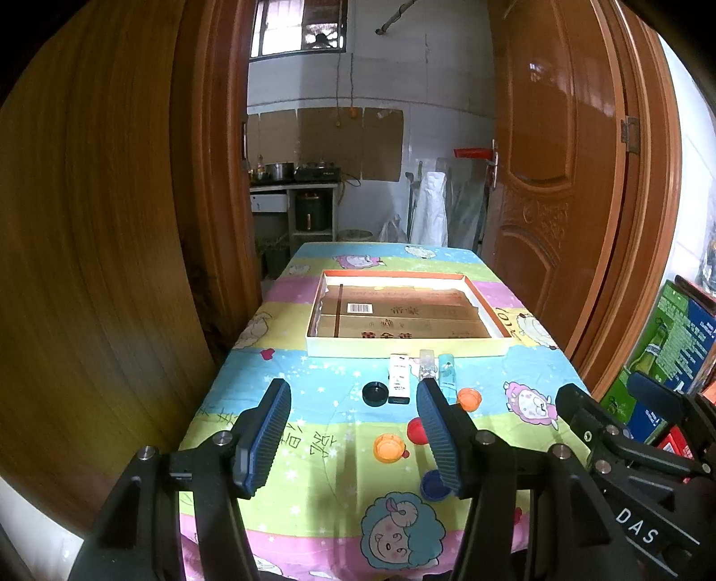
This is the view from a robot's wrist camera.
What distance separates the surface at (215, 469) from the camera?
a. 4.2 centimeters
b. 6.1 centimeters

b.

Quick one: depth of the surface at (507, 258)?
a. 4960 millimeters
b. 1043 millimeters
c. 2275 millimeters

b.

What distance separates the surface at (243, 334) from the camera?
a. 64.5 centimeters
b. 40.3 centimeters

b.

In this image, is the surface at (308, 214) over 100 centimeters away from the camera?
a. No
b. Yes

b.

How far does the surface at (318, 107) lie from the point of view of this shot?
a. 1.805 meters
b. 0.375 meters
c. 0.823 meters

a.

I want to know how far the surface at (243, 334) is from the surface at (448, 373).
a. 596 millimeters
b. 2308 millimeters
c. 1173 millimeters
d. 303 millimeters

d.

